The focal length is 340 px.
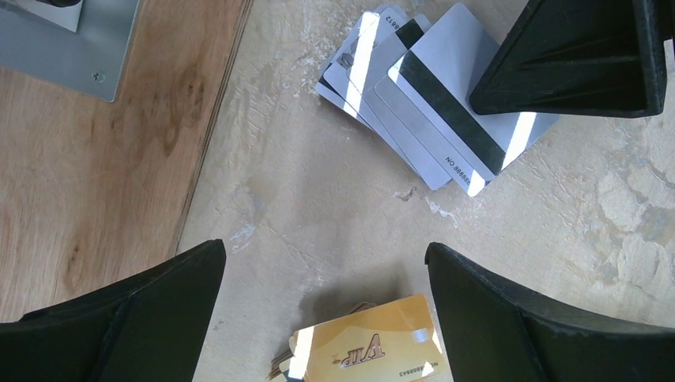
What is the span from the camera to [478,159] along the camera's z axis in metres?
0.194

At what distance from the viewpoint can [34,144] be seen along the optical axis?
0.216 metres

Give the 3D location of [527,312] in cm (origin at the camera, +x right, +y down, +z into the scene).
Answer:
(4.1, 2.6, 7.5)

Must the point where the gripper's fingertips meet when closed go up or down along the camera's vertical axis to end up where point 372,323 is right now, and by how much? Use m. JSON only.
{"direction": "down", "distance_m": 0.056}

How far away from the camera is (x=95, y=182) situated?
21.8 centimetres

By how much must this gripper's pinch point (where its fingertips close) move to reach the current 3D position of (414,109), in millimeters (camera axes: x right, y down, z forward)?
(48, -72, 44)

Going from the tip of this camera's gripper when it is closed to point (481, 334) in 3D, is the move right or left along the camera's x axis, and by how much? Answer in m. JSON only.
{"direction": "right", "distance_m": 0.045}

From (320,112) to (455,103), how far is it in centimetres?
8.5

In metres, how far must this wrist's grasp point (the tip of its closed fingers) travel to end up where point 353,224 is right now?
0.086

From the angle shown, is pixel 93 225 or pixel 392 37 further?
pixel 93 225

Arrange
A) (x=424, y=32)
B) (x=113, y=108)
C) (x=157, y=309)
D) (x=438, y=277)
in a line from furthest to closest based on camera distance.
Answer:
(x=113, y=108), (x=424, y=32), (x=438, y=277), (x=157, y=309)

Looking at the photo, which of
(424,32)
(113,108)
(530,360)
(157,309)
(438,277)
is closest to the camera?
(530,360)

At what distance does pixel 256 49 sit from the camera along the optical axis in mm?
221

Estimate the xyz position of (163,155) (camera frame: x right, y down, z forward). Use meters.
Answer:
(-0.114, -0.024, 0.216)

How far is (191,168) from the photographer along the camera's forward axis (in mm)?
217

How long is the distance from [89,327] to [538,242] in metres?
0.249

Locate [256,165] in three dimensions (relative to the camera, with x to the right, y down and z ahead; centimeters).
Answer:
(-5.8, -1.9, 22.9)

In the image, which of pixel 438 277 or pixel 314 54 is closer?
pixel 438 277

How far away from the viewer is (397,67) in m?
0.190

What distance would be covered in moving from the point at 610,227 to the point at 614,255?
0.020 m

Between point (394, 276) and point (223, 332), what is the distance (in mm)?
128

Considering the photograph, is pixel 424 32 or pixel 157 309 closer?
pixel 157 309

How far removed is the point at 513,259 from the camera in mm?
235

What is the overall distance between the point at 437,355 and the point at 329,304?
78mm

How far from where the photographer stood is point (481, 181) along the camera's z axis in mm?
196

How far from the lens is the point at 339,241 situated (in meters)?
0.235

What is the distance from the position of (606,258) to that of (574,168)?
68 millimetres
